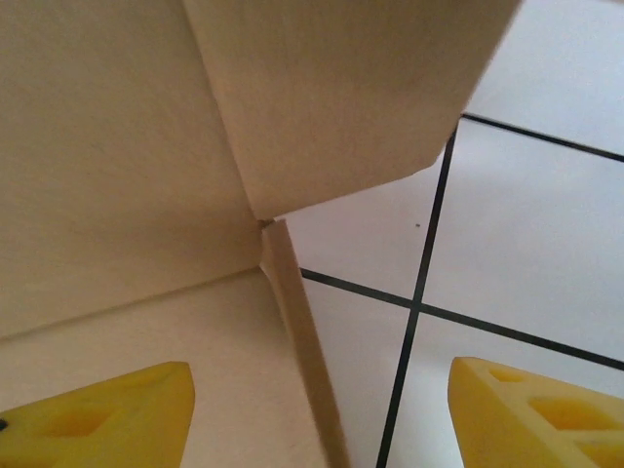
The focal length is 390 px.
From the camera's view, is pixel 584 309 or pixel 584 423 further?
pixel 584 309

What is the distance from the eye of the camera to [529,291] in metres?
0.17

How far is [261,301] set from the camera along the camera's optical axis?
16.6 cm

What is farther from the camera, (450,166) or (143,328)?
(450,166)

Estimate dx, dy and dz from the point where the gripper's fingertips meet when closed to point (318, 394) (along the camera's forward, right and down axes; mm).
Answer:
(63, 1, 29)

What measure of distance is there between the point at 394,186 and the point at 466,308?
6.4cm

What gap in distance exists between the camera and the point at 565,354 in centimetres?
16.4

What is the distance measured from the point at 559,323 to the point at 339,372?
0.324 ft

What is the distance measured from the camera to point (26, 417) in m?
0.07

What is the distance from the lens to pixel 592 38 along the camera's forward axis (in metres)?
0.21

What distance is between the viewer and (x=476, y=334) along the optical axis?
16.5cm

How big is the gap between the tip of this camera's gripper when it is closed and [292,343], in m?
0.07

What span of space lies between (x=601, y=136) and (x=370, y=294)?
0.14 metres

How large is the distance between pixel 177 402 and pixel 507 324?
0.14 m

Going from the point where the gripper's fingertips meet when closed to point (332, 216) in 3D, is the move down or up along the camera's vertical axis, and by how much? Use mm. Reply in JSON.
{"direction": "up", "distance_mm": 44}

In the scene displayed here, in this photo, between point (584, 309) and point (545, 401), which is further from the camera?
point (584, 309)

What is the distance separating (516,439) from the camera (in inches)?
2.50

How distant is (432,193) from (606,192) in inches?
3.39

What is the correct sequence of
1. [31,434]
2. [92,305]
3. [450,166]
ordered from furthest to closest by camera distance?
[450,166]
[92,305]
[31,434]

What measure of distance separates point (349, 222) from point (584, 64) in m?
0.16

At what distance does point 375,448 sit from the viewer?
0.498 ft

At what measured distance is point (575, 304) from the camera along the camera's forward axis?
0.17 m

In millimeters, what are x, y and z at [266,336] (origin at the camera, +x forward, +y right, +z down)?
(162, -19, 42)

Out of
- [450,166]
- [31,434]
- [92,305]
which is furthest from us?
[450,166]

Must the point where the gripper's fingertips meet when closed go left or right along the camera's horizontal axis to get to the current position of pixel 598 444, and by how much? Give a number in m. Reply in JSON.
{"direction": "right", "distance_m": 0.041}

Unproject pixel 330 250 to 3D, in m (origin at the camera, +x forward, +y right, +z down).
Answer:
(0.173, 0.008, 0.005)

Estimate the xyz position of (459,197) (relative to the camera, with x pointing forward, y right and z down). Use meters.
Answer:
(0.181, 0.070, -0.019)
